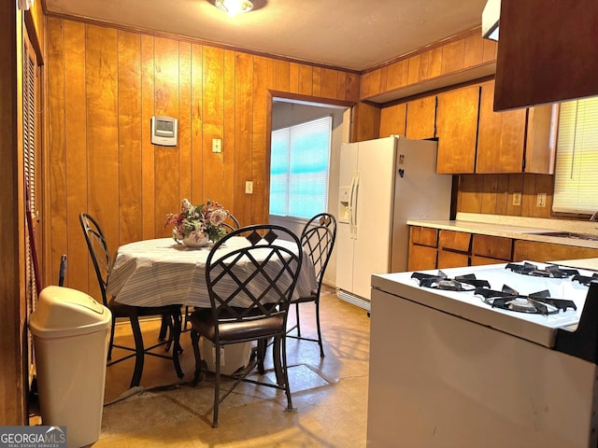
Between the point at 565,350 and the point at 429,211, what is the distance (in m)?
3.12

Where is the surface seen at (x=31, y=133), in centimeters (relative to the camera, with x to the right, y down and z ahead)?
(-158, -53, 247)

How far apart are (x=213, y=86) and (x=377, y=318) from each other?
3074mm

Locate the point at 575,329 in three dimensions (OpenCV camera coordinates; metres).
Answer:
(0.54, 0.21, 0.82)

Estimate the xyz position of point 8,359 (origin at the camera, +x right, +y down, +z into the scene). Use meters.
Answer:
(-1.06, 0.50, 1.53)

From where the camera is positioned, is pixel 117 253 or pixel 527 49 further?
pixel 117 253

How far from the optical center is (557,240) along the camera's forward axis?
2549 millimetres

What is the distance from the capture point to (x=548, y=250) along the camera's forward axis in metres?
2.58

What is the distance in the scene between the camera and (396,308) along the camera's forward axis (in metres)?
1.23

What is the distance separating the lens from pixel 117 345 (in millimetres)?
2760

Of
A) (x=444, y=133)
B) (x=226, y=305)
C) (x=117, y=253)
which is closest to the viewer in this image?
(x=226, y=305)

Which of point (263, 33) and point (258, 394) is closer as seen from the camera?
point (258, 394)

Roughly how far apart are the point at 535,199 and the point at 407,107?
155 cm

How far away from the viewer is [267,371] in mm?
2592

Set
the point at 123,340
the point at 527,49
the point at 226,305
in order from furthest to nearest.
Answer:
the point at 123,340 → the point at 226,305 → the point at 527,49

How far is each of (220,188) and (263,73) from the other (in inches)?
46.3

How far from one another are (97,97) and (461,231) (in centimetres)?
306

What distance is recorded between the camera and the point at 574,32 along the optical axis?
84 cm

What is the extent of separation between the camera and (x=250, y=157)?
3.98 metres

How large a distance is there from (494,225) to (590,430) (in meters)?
2.90

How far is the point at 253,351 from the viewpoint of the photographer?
9.26 ft

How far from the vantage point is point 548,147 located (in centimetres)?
307

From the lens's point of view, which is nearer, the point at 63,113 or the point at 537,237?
the point at 537,237
